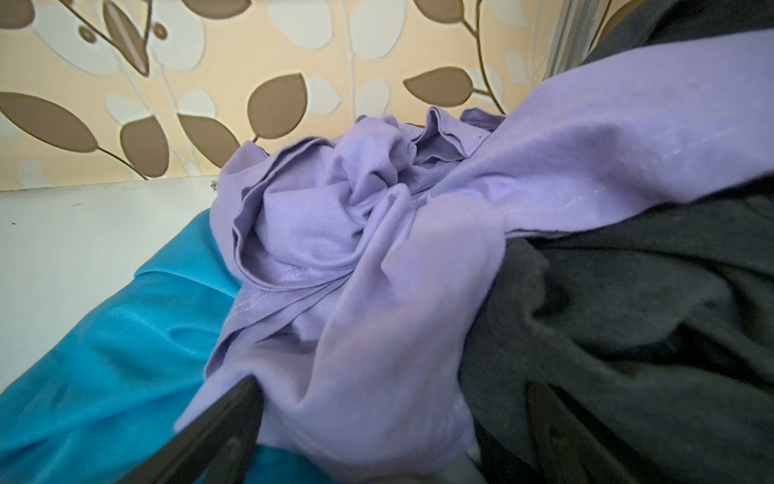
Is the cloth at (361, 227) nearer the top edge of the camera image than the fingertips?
yes
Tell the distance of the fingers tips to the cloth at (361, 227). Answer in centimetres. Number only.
8.5
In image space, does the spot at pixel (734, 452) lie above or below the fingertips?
below
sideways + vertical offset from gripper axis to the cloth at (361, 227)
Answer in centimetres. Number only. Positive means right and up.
(-1.7, 2.0)
